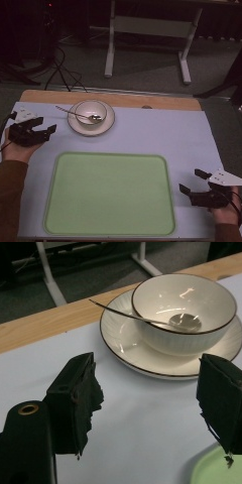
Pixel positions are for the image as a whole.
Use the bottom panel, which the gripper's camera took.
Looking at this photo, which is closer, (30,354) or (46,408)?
(46,408)

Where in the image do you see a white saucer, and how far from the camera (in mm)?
(125, 341), 293 mm

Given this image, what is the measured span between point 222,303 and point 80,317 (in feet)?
0.74

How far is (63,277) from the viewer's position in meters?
1.66

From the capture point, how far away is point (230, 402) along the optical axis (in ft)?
0.26

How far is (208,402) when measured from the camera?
0.09 m

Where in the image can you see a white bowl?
(183,309)

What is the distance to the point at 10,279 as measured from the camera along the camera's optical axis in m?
1.44

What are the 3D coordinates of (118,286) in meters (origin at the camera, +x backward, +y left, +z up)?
(-1.558, 0.017, 0.549)

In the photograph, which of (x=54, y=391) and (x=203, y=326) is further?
(x=203, y=326)

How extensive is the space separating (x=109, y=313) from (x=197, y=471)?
21.6cm

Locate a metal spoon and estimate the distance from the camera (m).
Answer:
(142, 319), 0.220 m

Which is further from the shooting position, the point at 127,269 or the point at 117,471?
the point at 127,269

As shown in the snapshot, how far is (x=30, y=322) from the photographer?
1.218ft

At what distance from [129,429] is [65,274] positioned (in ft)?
5.59

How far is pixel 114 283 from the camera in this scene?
158.0 centimetres

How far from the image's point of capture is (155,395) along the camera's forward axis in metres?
0.25

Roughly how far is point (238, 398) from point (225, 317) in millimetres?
193

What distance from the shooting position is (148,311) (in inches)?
10.86

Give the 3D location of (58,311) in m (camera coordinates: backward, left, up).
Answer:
(-0.387, 0.110, 0.090)
